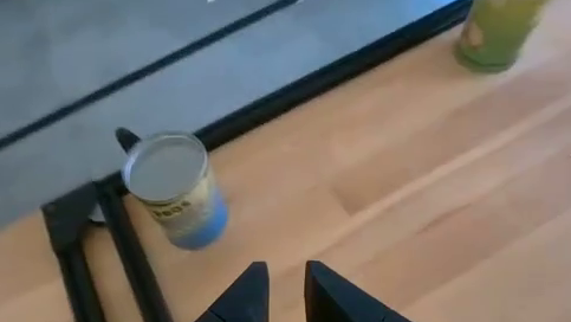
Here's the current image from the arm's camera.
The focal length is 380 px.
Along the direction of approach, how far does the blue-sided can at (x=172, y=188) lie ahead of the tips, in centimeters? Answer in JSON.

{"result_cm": 18.3}

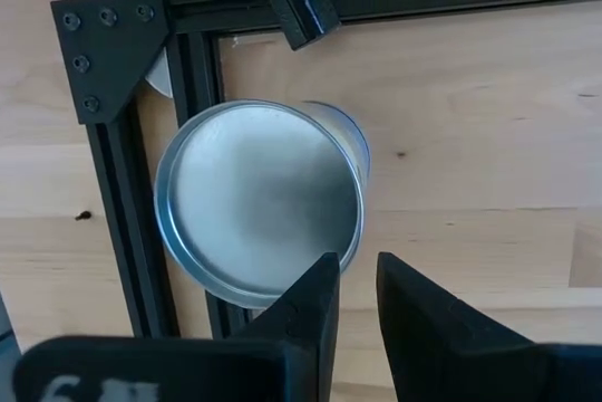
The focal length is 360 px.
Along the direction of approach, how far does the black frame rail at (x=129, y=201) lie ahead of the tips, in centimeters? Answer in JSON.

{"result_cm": 10.0}

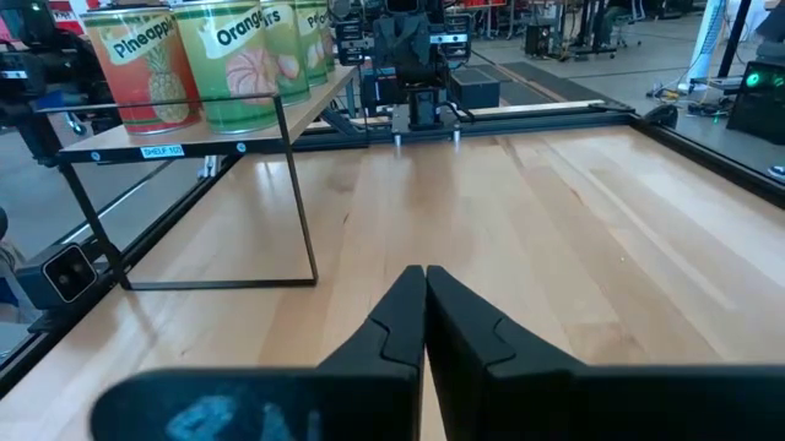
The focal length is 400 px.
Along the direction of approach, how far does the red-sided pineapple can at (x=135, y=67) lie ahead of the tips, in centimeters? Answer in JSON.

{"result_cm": 25.9}

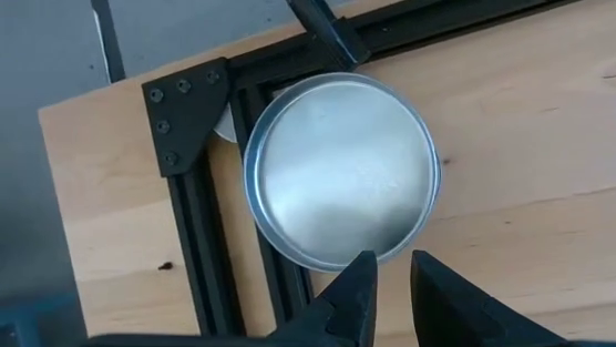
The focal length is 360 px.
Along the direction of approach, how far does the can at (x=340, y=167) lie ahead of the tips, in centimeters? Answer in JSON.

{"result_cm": 2.5}

